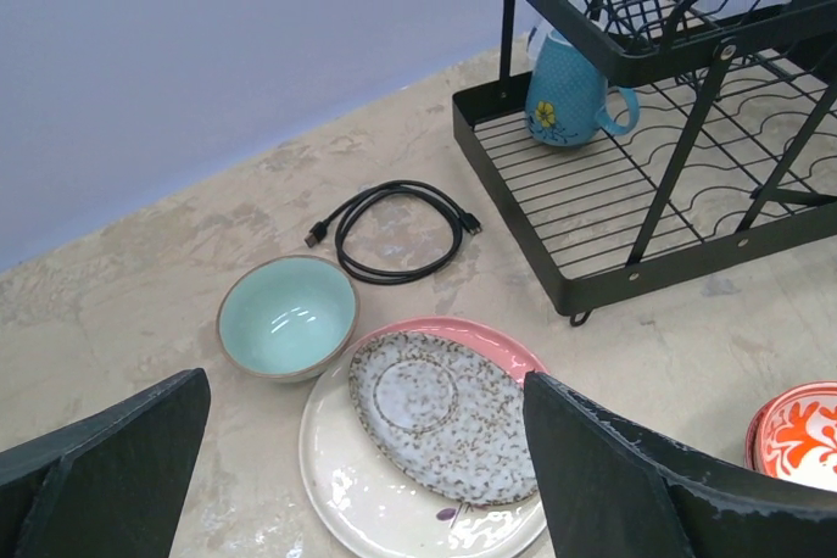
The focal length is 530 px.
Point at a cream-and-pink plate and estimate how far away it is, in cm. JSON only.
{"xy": [427, 536], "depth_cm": 36.9}
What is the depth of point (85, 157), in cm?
57.9
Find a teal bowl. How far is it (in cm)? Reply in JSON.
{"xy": [286, 313], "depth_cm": 46.8}
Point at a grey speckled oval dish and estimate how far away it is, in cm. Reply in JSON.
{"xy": [437, 401], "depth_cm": 42.1}
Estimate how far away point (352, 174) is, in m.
0.61
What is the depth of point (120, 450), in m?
0.10
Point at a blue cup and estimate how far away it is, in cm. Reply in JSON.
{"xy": [567, 115], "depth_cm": 53.2}
